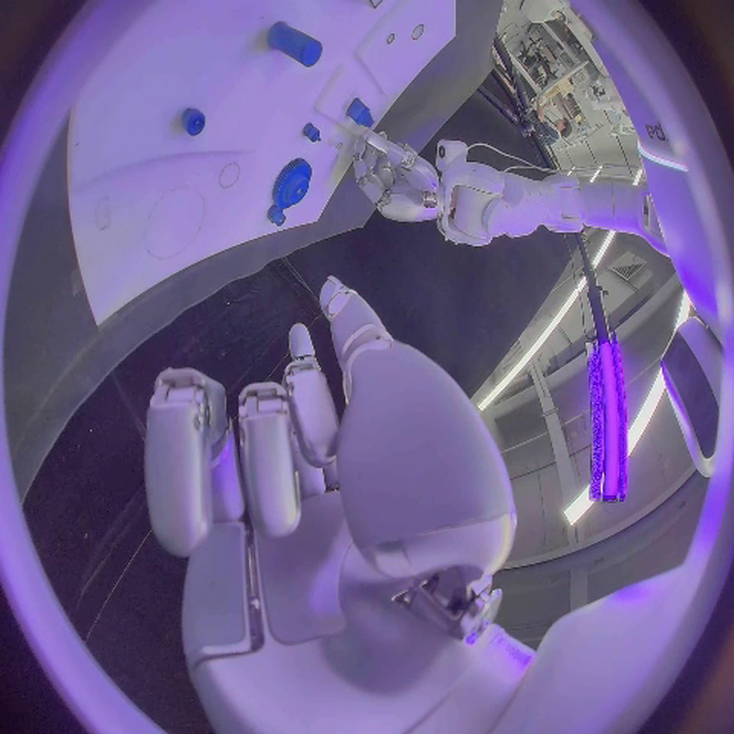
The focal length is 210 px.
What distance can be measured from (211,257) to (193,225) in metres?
0.077

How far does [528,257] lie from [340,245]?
0.902m

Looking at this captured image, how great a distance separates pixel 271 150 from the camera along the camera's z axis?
6.33 inches

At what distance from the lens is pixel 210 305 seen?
2.157 feet

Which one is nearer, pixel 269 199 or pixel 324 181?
pixel 269 199

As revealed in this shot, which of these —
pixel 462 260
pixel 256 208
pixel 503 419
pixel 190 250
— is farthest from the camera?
pixel 503 419

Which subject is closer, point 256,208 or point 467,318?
point 256,208

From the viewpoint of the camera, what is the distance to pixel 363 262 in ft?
3.024

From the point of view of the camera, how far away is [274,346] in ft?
2.707

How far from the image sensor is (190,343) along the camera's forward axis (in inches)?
22.81

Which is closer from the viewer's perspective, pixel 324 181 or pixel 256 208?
pixel 256 208

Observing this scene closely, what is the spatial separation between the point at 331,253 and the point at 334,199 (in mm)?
555

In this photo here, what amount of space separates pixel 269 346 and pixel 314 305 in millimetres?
299

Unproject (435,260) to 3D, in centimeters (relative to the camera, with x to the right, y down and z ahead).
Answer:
(34.1, -38.1, 85.5)

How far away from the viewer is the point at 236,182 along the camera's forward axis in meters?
0.157

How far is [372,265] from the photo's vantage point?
0.921 m

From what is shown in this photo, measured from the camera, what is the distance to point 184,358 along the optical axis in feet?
1.822

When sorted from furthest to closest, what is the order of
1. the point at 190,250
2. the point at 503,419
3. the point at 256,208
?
the point at 503,419
the point at 256,208
the point at 190,250

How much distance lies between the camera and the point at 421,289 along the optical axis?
0.928 metres

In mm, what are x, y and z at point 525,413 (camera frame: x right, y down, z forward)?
(2025, 472, 2022)

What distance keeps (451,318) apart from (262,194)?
3.123 feet

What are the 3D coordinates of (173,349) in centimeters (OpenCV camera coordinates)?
(-63.3, -4.4, 53.3)

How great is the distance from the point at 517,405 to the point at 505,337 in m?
1.842
